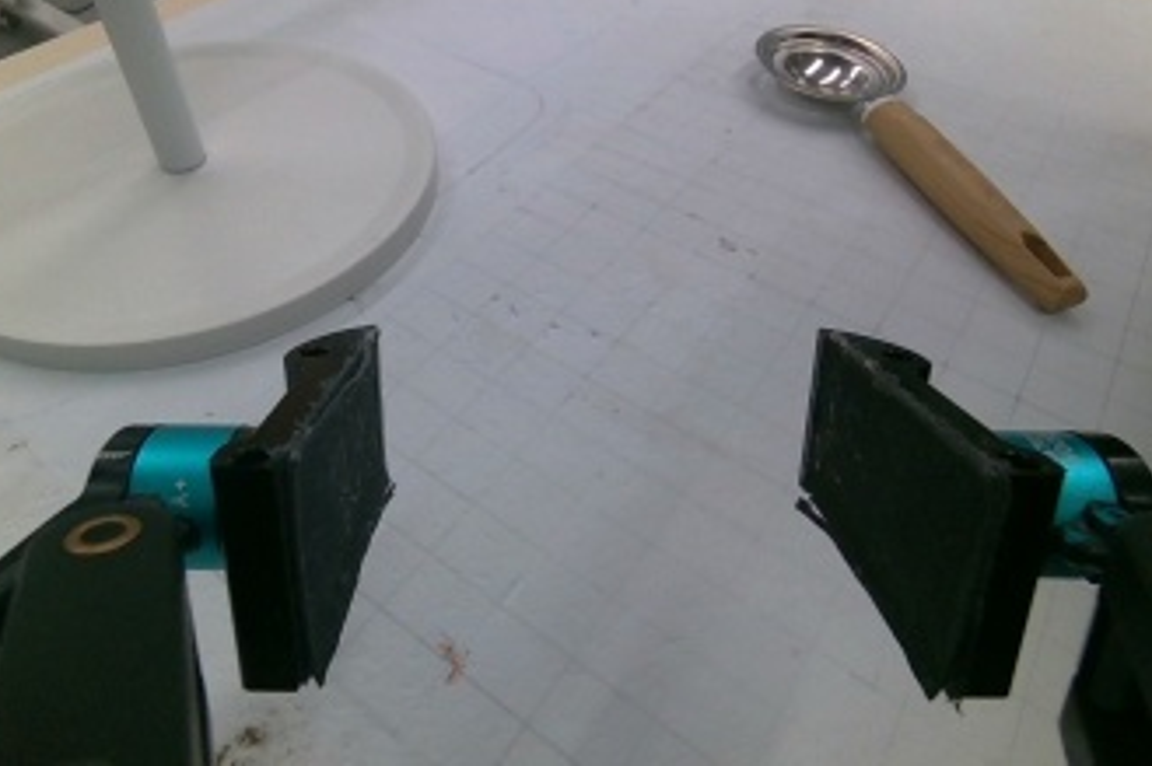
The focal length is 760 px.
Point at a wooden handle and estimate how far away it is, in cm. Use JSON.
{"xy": [961, 194], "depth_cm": 29.8}
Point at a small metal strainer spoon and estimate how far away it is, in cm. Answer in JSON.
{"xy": [828, 64], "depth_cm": 37.9}
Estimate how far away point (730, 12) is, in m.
0.435
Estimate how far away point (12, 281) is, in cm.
26.6
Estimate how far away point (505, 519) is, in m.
0.217
